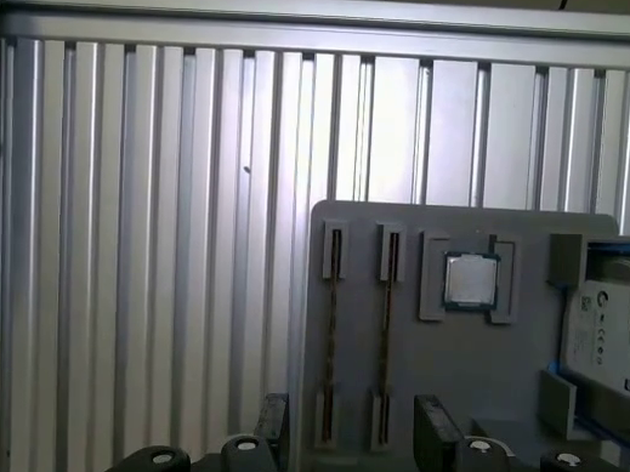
Q: From where this photo was taken, how far away is the ram @ 387,327, in mm?
A: Looks like 312 millimetres.
Q: From where this photo was taken, how far away is the point at 4,330, in mm?
A: Looks like 325 millimetres.
Q: From where this photo was taken, how far away is the point at 446,171, in mm?
A: Looks like 325 millimetres.
